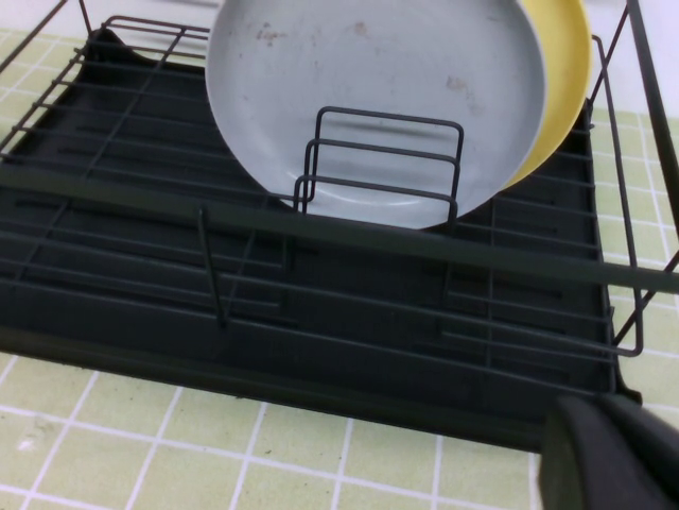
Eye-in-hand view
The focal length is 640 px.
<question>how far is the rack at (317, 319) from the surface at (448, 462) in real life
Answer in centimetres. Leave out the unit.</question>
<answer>10.6</answer>
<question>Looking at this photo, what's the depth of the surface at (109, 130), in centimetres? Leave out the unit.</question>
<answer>46.4</answer>
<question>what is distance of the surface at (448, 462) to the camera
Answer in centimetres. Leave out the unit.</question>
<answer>32.6</answer>
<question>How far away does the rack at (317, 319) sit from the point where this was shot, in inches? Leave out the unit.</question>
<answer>14.6</answer>
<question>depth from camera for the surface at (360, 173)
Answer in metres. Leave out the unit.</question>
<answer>0.396</answer>
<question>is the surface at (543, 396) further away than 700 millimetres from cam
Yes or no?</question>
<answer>No.</answer>
